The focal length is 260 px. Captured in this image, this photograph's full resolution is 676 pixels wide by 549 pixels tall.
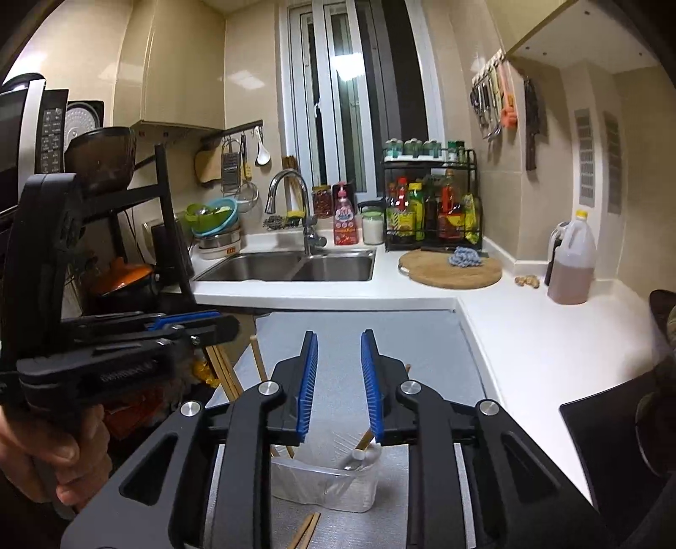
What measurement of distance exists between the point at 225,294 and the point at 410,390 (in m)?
0.77

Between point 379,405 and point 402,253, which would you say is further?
point 402,253

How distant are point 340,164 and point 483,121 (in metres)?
0.71

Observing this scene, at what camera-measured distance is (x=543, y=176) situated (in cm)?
53.3

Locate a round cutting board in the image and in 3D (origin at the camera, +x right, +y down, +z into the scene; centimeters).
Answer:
(450, 270), at (34.1, -1.8, 73.2)

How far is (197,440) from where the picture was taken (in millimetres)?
55

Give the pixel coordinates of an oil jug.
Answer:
(571, 266)

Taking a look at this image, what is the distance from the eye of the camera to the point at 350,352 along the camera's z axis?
0.54 metres

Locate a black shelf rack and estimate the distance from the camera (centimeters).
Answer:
(141, 196), 52.6 centimeters

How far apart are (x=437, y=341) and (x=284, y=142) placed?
1.12 metres

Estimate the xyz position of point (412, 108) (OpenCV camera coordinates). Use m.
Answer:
(0.354, -0.797, 1.007)

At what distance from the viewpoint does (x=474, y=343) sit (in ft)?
1.48

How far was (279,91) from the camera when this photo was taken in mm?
1025

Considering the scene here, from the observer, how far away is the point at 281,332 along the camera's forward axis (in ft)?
2.06

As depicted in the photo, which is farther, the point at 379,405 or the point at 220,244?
the point at 220,244

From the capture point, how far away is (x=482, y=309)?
0.54 m

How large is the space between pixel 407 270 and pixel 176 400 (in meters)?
0.93

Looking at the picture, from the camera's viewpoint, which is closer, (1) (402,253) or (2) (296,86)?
(1) (402,253)

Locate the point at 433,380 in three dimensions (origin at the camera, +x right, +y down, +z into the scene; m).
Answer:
(0.174, 0.189, 0.422)

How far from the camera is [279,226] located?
108.4 centimetres
